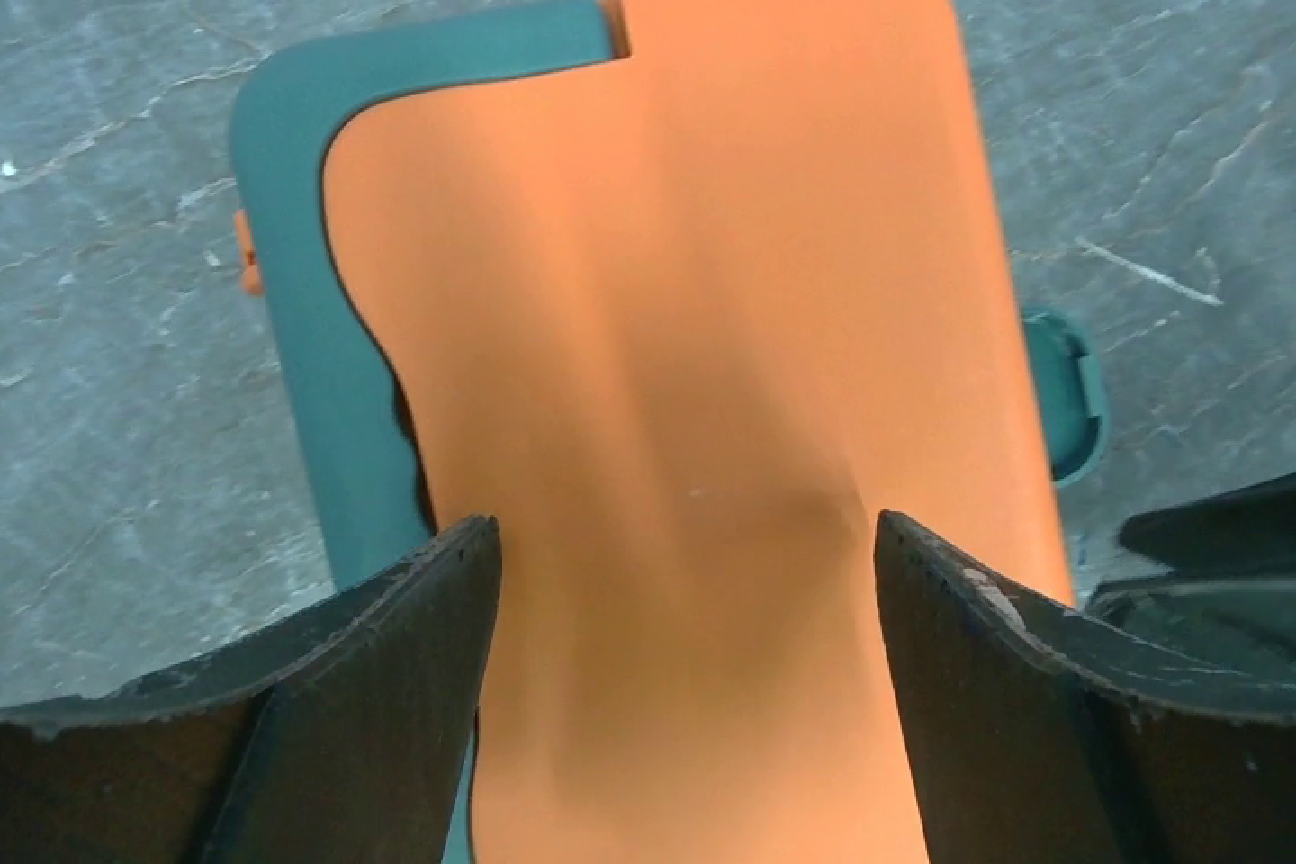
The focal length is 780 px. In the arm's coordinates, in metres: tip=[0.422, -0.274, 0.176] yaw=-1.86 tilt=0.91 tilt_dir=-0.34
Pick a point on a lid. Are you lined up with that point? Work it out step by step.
Lid: pixel (693, 414)
Spot straight below the gripper: (683, 528)
Gap right in the image: about 0.003 m
Gap up in the image: about 0.023 m
Image right, in the arm's axes = (cos(yaw), sin(yaw)) = (cos(-1.86), sin(-1.86)) = (-0.285, -0.958)
Image up, in the arm's axes = (-sin(yaw), cos(yaw)) = (0.958, -0.285)
Move = gap right * image right + gap up * image up = 0.003 * (-0.285, -0.958) + 0.023 * (0.958, -0.285) = (0.021, -0.009) m
Target = tip + move = (0.422, -0.274) + (0.021, -0.009) = (0.443, -0.283) m
Length of the move = sqrt(0.021^2 + (-0.009)^2) = 0.023 m
Lined up (within 0.02 m)? 0.023 >= 0.02, so no
